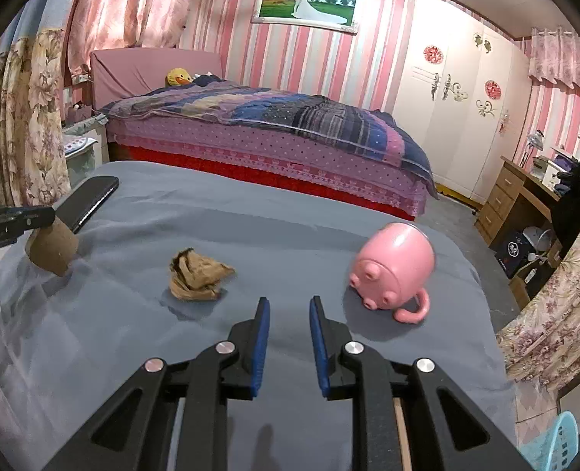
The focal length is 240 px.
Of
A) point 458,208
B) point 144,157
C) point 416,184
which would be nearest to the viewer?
point 416,184

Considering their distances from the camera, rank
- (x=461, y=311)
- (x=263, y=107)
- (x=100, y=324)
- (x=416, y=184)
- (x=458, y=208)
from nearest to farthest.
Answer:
(x=100, y=324)
(x=461, y=311)
(x=416, y=184)
(x=263, y=107)
(x=458, y=208)

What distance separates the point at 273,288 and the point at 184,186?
8.90 inches

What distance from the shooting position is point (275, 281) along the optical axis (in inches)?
9.24

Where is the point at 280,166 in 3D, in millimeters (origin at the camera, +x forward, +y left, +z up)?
(1117, 44, 333)

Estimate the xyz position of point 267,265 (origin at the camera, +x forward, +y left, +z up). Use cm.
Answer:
(25.0, 2.4, -3.2)

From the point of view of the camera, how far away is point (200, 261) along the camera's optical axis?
19.3cm

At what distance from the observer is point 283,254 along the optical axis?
266 mm

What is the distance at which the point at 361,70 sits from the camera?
225.3 centimetres

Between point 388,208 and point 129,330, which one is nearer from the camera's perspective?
point 129,330

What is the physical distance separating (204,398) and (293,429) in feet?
0.406

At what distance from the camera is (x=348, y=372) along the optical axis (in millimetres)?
65

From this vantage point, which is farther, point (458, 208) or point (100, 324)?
point (458, 208)

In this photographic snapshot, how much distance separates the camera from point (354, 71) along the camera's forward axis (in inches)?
89.78

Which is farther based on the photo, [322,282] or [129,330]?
[322,282]

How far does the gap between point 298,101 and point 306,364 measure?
160.9cm

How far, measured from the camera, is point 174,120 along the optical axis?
1.086m

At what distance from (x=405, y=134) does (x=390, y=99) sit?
1.627 m

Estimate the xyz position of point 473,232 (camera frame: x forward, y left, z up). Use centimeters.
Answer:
(164.3, -163.0, 4.1)

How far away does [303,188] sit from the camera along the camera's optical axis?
3.765 ft

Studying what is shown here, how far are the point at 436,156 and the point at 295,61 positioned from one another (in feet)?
6.579

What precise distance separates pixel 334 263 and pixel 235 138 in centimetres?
102.1

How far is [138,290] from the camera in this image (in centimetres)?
19.2
